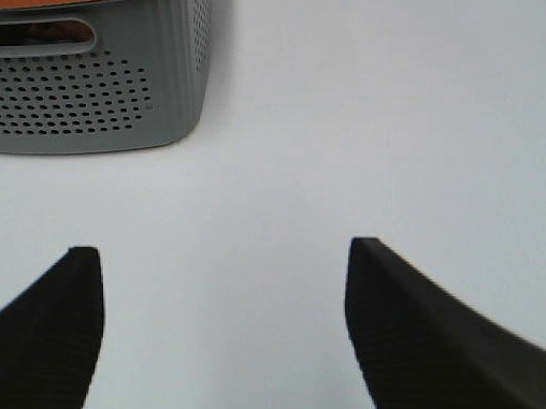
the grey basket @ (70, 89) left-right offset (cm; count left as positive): 11
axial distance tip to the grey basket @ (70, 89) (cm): 30
